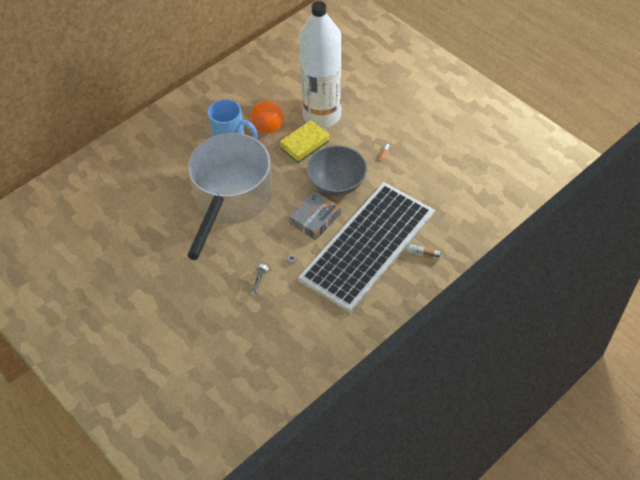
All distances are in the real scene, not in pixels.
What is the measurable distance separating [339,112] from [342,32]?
0.949 feet

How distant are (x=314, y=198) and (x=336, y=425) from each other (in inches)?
29.43

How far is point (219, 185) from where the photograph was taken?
198.7 cm

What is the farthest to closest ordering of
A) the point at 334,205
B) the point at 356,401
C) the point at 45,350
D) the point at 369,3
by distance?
the point at 369,3 > the point at 334,205 > the point at 45,350 > the point at 356,401

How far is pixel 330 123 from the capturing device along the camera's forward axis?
2079 mm

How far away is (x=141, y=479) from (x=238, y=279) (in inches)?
17.30

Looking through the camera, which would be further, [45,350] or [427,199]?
[427,199]

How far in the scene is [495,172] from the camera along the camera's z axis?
1.998 m

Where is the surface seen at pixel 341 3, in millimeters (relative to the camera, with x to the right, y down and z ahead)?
(54, -595, 2328)

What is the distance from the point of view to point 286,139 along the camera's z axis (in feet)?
6.665

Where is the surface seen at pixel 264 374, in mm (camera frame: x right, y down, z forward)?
(-103, 251, 1726)

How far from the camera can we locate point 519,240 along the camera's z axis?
1.348 meters

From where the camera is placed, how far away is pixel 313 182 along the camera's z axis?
1928 millimetres

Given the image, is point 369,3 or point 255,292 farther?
point 369,3

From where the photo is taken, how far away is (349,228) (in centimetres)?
189.7

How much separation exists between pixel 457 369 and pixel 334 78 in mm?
740

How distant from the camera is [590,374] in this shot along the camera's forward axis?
246.5 centimetres
